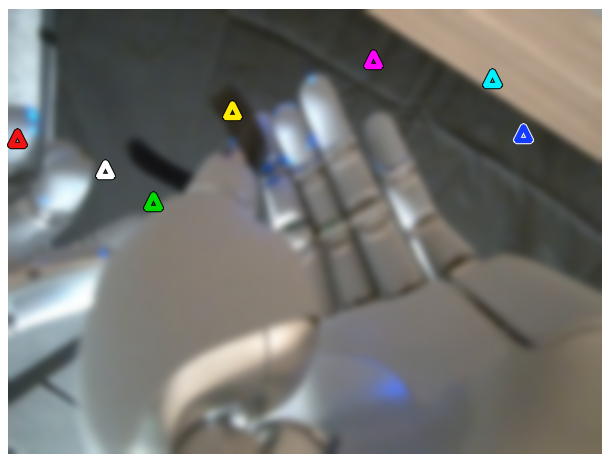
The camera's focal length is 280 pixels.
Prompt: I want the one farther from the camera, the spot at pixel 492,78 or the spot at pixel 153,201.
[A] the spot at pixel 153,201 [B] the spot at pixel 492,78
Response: A

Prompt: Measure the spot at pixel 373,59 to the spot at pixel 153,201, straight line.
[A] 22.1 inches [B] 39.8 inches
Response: A

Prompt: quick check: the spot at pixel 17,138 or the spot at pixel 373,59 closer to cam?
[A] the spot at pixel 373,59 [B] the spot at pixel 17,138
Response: B

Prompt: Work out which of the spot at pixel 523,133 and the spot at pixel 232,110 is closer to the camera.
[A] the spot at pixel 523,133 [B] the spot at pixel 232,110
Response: B

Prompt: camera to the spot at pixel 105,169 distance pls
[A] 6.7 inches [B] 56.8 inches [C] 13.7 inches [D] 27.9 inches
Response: D

